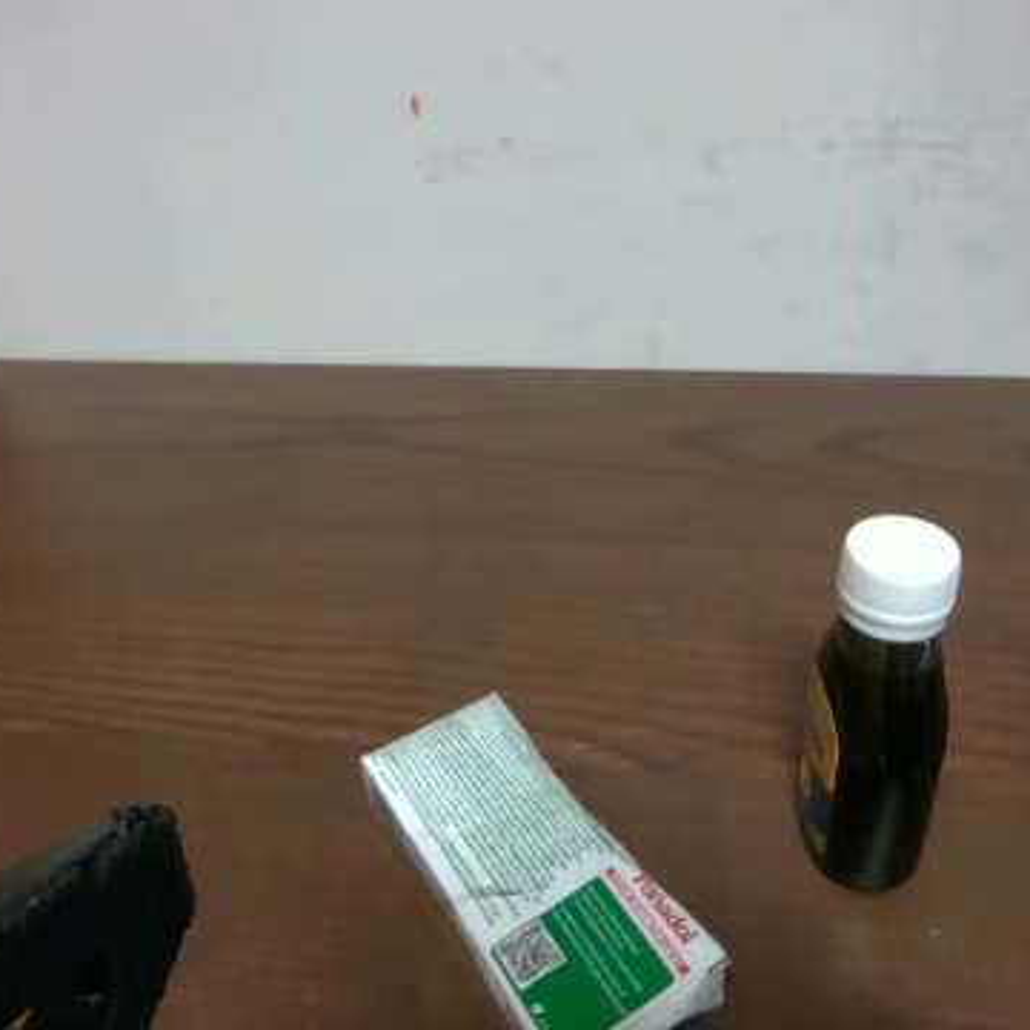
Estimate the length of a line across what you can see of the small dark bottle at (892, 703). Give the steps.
Physical size: about 3.8 cm
Opposite edges: (807, 693), (949, 711)
Size in pixels = sqrt((949 - 807)^2 + (711 - 693)^2) = 143 px
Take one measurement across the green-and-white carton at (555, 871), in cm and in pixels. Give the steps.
Physical size: about 4.5 cm
Opposite edges: (461, 930), (609, 838)
Size in pixels = sqrt((609 - 461)^2 + (930 - 838)^2) = 174 px
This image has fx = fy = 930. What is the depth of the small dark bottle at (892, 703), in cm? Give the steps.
Depth = focal length * physical size / size in pixels = 930 * 3.8 / 143 = 24.7 cm
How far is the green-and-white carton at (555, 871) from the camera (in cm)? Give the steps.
Depth = focal length * physical size / size in pixels = 930 * 4.5 / 174 = 24.1 cm
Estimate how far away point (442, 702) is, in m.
0.35
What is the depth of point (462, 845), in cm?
25.6
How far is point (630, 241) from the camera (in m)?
0.57
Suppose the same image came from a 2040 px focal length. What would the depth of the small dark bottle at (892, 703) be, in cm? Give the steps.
Depth = focal length * physical size / size in pixels = 2040 * 3.8 / 143 = 54.2 cm
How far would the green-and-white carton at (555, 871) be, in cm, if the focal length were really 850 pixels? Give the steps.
Depth = focal length * physical size / size in pixels = 850 * 4.5 / 174 = 22.0 cm
